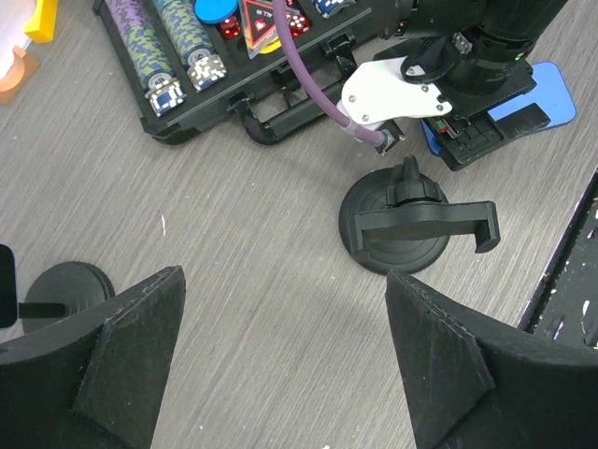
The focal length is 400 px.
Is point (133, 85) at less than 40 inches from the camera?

yes

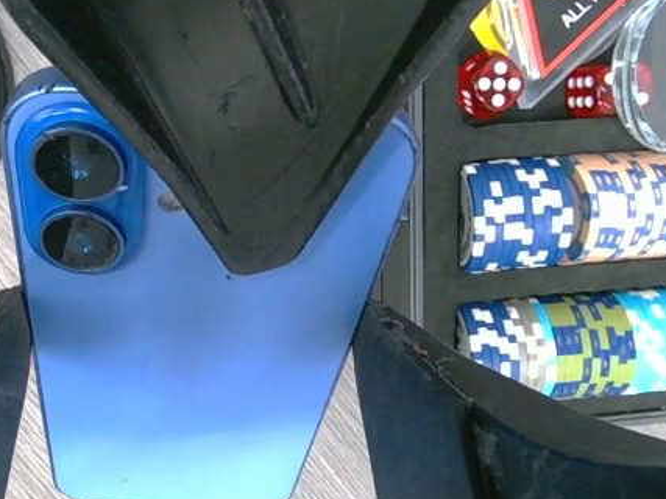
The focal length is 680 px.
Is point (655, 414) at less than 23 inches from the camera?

yes

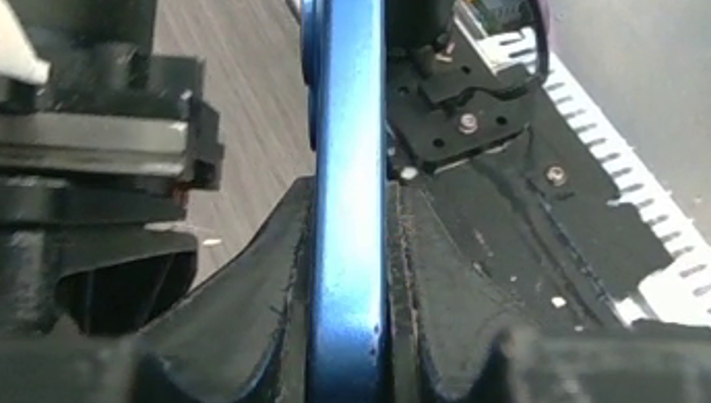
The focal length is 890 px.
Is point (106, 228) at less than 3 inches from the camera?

no

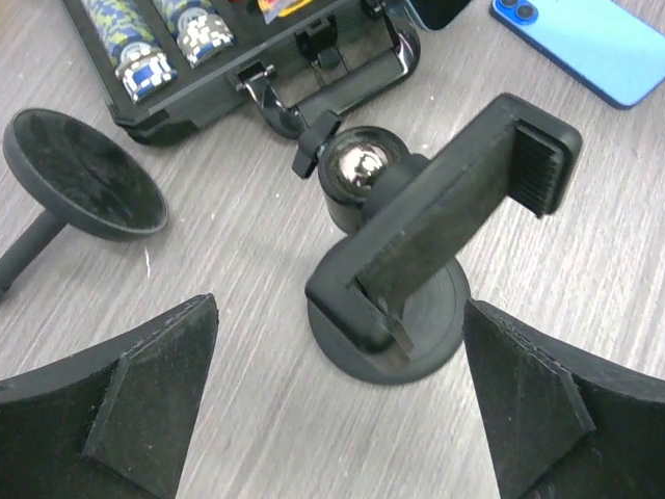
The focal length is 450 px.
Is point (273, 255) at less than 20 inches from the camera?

yes

